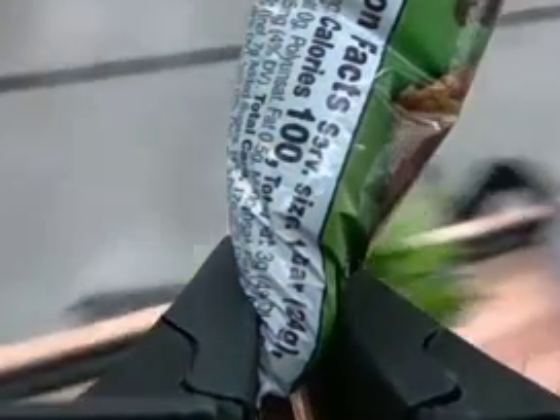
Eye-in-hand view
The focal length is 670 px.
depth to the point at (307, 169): 7.3 cm
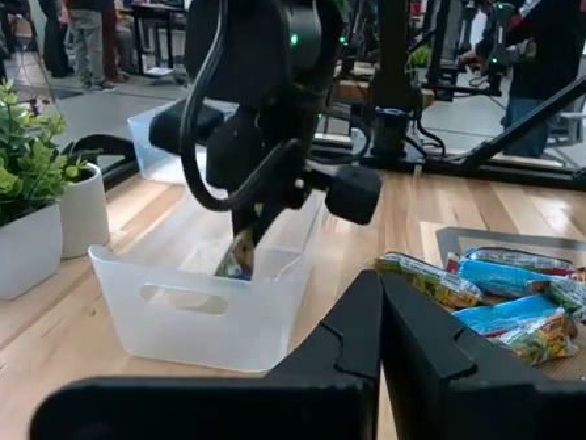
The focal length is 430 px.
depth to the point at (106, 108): 391.4 cm
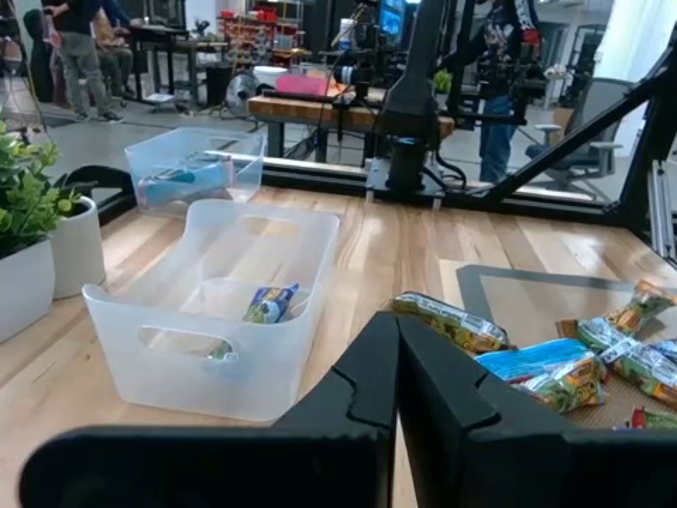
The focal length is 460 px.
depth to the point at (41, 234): 36.9 cm
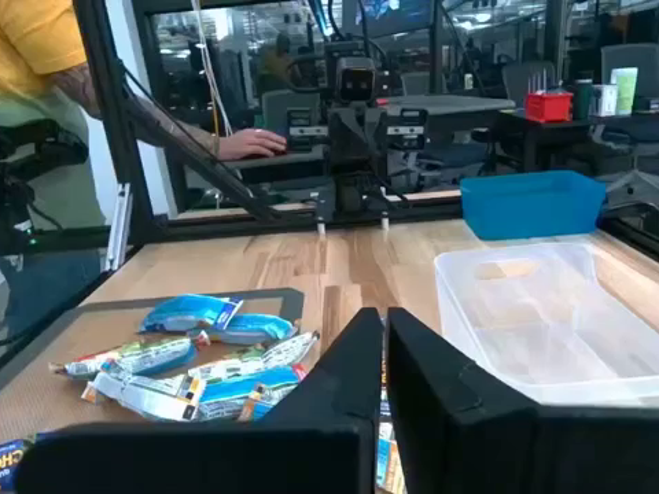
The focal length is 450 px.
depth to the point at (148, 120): 72.2 cm
